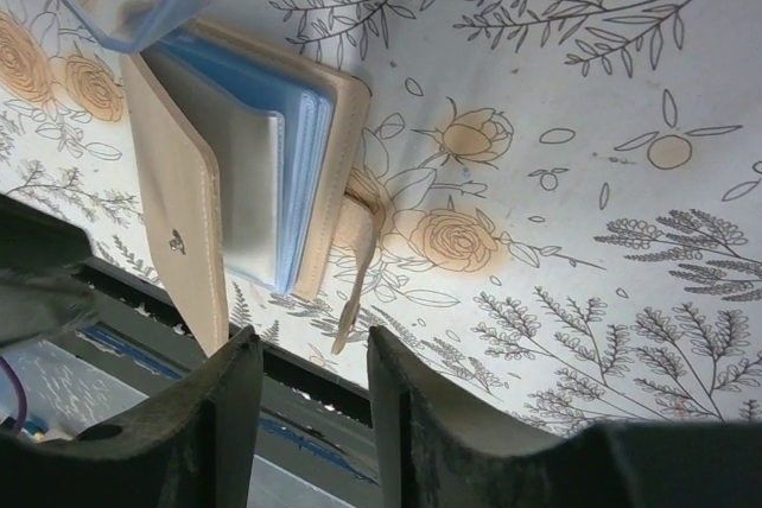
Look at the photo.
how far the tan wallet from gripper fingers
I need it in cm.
The tan wallet is located 6.1 cm from the end effector's fingertips.
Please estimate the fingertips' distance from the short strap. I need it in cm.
Right now, the short strap is 5.0 cm from the gripper tips.
